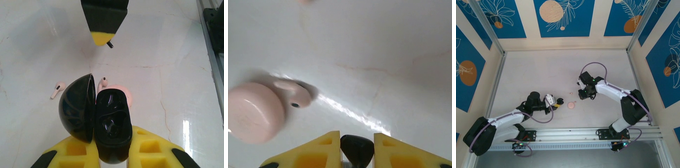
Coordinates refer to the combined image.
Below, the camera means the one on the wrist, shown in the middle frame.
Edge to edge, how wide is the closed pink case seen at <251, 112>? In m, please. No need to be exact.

0.05 meters

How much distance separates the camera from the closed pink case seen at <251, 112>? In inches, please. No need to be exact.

5 inches

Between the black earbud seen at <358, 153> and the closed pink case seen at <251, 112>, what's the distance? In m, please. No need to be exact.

0.10 meters

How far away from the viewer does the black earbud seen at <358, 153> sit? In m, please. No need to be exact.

0.08 meters

